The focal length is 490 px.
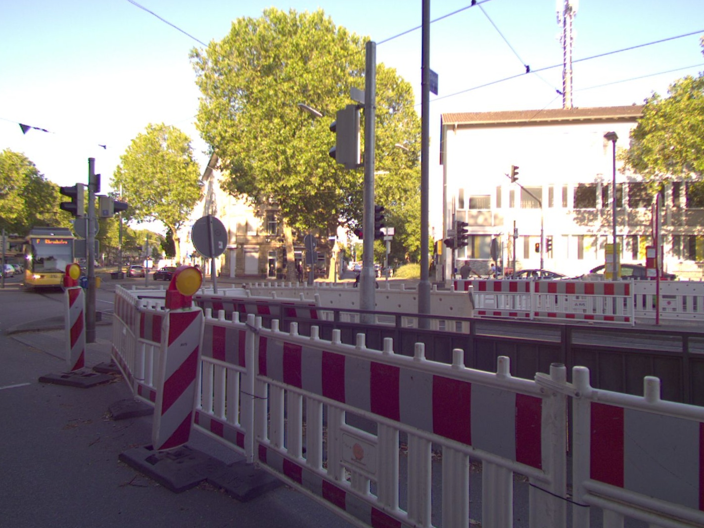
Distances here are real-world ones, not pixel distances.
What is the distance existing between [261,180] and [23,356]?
2836 centimetres

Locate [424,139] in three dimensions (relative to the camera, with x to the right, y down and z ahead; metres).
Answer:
(0.65, -1.10, 4.49)

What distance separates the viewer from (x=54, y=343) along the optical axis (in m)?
8.71

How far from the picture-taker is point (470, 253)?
38617 mm

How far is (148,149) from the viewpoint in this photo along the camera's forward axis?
194 feet

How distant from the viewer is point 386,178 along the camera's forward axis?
43.0 metres

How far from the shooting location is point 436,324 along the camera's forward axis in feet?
19.6

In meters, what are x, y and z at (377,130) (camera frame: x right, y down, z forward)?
(0.25, -1.32, 5.00)

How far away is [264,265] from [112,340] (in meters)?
44.3

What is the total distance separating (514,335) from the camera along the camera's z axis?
10.4 metres

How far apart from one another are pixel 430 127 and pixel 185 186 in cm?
5672

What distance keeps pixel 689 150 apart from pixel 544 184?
37.7ft

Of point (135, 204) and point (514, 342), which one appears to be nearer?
point (514, 342)

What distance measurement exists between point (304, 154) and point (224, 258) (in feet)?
68.7

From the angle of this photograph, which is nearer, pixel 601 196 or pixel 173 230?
pixel 601 196

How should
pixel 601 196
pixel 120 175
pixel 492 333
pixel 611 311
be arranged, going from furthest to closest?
pixel 120 175 → pixel 601 196 → pixel 611 311 → pixel 492 333

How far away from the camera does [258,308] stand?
5.58 meters

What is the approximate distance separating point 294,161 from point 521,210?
1741 centimetres

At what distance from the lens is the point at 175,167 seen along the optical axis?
56901 mm

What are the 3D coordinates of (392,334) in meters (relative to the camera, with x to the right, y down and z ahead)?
(0.86, 1.45, 10.59)

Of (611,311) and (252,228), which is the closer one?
(611,311)

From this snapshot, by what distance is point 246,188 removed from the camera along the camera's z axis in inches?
1360

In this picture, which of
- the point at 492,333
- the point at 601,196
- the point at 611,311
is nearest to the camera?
the point at 492,333
